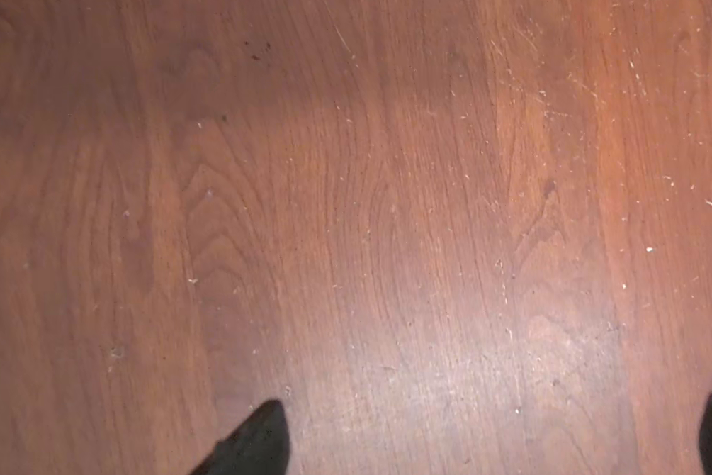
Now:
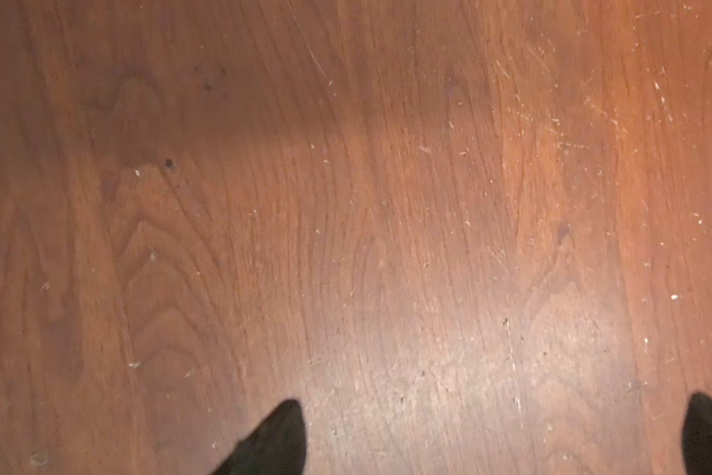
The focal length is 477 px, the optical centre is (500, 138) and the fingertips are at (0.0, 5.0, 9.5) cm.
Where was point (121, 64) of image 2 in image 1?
[189, 37]
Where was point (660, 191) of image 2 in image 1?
[636, 156]
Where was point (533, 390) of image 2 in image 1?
[522, 323]
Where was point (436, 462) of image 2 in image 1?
[438, 381]
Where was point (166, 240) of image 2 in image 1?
[220, 180]
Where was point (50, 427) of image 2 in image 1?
[127, 327]
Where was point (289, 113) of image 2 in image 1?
[319, 80]
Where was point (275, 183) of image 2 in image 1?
[307, 137]
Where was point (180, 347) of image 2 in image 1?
[229, 268]
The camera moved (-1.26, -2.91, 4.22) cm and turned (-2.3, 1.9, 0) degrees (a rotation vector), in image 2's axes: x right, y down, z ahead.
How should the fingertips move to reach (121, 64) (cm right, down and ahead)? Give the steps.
In image 1: (189, 37)
Lens distortion: small, but non-square pixels can throw off triangulation
Estimated depth ≈ 19.5 cm
Right of the camera ≈ -15.6 cm
Down from the camera ≈ -2.9 cm
Offset = (right, down, depth) − fingertips = (-15.6, -2.9, 19.5) − (0.0, 5.0, 9.5) = (-15.6, -7.9, 10.0) cm
Between the fingers? no
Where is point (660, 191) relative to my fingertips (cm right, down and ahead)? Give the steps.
In image 1: (636, 156)
Lens distortion: small
Corrected for the turn = (636, 156) rotated by (2.3, -1.9, 0) degrees = (619, 137)
Disparity in y = 137 − 191 = -54 px
Pixels from centre = 137 − 138 = -1 px
Depth = (focal length × move down − pixels from centre × move ahead) / disparity = (477 × (-2.91) − (-1) × 4.22) / (-54) = (-1388.07 − (-4.22)) / (-54) = -1383.85 / (-54) = 25.6 cm
Right of the camera ≈ 8.6 cm
Down from the camera ≈ 2.7 cm
Offset = (right, down, depth) − fingertips = (8.6, 2.7, 25.6) − (0.0, 5.0, 9.5) = (8.6, -2.3, 16.1) cm
Between the fingers? no
